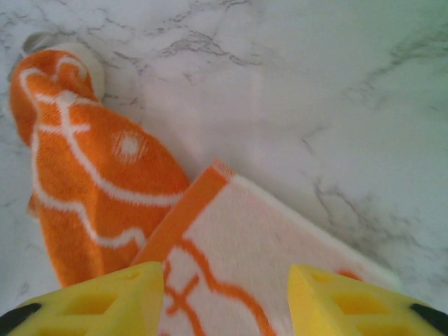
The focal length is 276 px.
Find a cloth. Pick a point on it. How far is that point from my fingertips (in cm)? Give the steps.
Where the fingertips would meet: pixel (225, 276), depth ≈ 9.3 cm
Cloth: pixel (77, 176), depth ≈ 16.5 cm
Ahead = object depth − fingertip depth = 16.5 − 9.3 = 7.2 cm
Right of the fingertips ≈ -8.8 cm
Down from the fingertips ≈ -3.3 cm
Straight-line distance = √(ahead² + right² + down²) = √(7.2² + (-8.8)² + (-3.3)²) = 11.8 cm
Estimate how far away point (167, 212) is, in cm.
15.9
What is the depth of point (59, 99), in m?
0.149
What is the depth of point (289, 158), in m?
0.160
